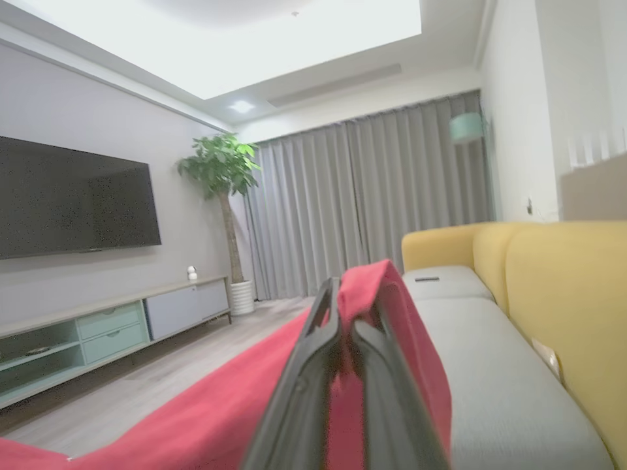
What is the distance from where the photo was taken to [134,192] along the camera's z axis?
2787mm

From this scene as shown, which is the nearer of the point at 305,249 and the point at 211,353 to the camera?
the point at 211,353

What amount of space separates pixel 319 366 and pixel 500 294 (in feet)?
5.689

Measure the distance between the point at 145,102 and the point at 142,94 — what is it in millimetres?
87

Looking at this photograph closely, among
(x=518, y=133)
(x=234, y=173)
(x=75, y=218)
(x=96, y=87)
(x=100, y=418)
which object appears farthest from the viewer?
(x=234, y=173)

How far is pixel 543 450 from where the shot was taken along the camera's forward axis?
0.478m

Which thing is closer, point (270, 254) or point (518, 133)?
point (518, 133)

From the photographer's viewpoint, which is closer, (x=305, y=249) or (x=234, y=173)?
(x=234, y=173)

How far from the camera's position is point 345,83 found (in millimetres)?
3596

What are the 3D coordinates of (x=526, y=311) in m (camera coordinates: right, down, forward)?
(0.769, 0.273, 1.076)

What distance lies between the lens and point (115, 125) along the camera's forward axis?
2841 mm

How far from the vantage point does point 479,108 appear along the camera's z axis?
3.365m

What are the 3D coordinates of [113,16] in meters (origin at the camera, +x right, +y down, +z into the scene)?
(-1.377, -1.507, 2.405)

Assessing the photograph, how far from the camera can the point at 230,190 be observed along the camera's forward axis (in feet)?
12.086

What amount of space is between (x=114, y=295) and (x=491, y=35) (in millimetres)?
3605

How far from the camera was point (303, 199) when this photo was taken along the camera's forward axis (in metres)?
4.113

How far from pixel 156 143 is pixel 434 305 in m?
2.944

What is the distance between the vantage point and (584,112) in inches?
56.61

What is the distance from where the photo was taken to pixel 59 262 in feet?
7.396

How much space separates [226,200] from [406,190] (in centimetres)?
200.2

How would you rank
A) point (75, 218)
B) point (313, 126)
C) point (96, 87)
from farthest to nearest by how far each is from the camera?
point (313, 126) > point (96, 87) > point (75, 218)

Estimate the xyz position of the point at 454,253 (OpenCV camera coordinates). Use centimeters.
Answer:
(119.5, 15.6, 263.2)

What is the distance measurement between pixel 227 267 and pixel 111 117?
179.3cm
